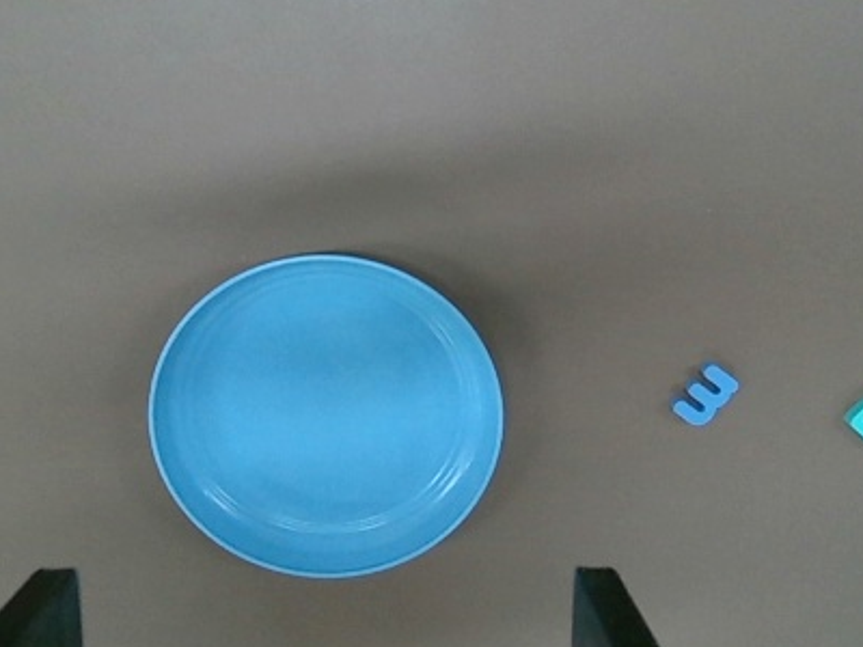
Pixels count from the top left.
<question>how wide the blue plate is?
[a] 3.7 inches
[b] 7.7 inches</question>
<answer>b</answer>
<question>At what distance from the camera does the blue plate appear?
[a] 12.2 inches
[b] 19.1 inches</question>
<answer>b</answer>
